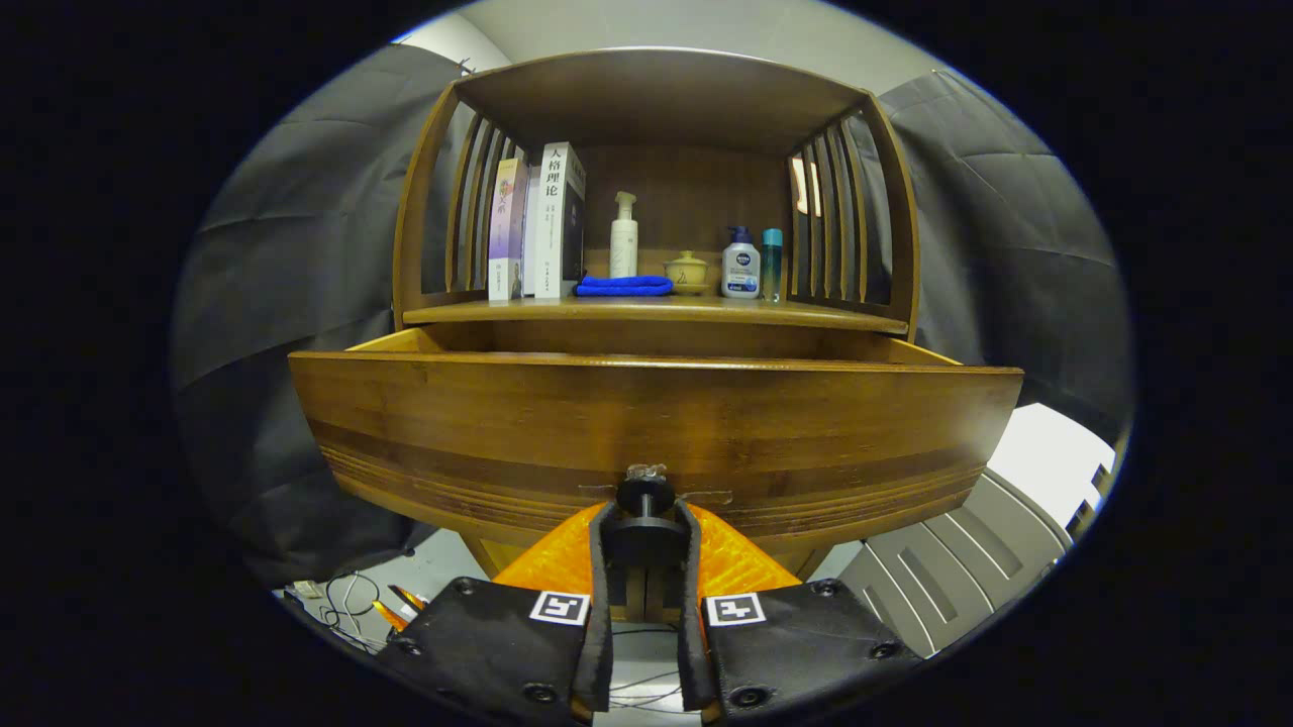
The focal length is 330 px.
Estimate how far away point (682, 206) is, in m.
0.55
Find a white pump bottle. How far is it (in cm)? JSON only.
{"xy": [626, 225], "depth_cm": 47.1}
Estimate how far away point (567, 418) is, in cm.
13.9
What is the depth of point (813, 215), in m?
0.46
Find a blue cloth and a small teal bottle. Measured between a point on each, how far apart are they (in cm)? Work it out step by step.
Blue cloth: at (639, 284), depth ≈ 45.3 cm
Small teal bottle: at (770, 274), depth ≈ 51.2 cm
Difference across the image ≈ 22.2 cm
Depth difference = 51.2 - 45.3 = 5.9 cm
Total distance = √(difference across the image² + depth difference²) = √(22.2² + 5.9²) = 23.0 cm
